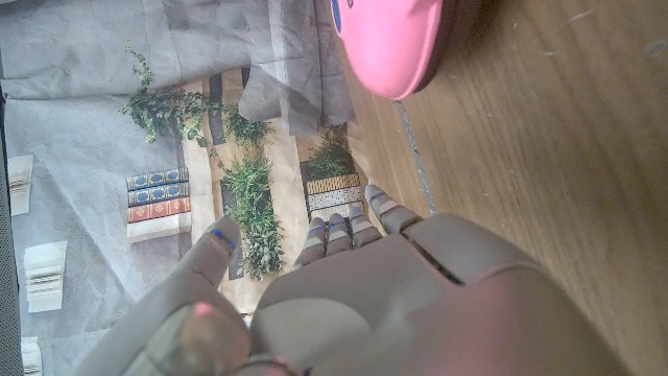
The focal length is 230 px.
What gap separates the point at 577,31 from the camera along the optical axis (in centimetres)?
9.4

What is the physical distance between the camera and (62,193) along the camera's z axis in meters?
0.543

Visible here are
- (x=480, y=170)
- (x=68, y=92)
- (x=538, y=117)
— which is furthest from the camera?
(x=68, y=92)

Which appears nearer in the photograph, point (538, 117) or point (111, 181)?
point (538, 117)

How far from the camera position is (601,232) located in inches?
4.05

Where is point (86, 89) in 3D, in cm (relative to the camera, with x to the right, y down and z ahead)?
(-61.4, -24.2, 59.2)

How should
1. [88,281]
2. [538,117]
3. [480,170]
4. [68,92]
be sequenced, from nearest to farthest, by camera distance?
[538,117], [480,170], [88,281], [68,92]

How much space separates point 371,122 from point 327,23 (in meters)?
0.323

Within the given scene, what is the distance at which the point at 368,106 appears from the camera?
0.422 metres

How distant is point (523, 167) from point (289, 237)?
446 millimetres

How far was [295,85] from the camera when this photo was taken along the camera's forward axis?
590 millimetres

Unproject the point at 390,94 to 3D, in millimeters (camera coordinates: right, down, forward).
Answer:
(41, -60, 155)

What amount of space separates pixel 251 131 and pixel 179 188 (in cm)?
20.3

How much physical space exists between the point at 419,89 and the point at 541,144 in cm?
6.9

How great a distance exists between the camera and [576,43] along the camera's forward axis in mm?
96

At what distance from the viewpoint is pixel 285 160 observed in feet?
1.736

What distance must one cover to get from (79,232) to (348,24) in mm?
708

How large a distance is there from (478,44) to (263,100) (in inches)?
19.64

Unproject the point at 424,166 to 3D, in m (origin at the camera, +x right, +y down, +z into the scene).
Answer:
(0.106, -0.027, 0.259)

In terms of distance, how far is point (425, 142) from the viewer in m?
0.243

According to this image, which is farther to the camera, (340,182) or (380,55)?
(340,182)

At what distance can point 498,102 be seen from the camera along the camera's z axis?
141 millimetres

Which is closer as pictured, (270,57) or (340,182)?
(340,182)
